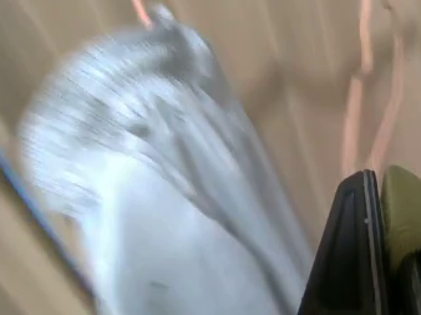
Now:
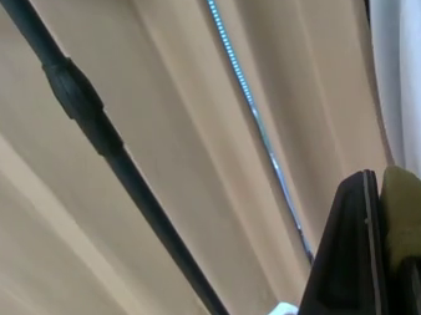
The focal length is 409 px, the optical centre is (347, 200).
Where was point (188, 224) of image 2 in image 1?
out of view
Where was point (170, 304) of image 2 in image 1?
out of view
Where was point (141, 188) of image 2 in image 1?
out of view
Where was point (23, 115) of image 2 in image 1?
out of view
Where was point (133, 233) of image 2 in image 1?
out of view
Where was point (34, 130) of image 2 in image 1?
out of view
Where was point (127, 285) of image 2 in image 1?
out of view
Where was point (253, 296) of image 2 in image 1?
out of view
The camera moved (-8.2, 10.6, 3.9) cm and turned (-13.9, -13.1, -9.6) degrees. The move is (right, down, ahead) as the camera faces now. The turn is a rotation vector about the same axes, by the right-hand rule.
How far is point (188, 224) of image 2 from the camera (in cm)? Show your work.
In image 1: out of view, so can't triangulate
Depth: about 78.2 cm
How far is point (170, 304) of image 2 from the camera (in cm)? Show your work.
In image 1: out of view, so can't triangulate
Depth: about 95.1 cm
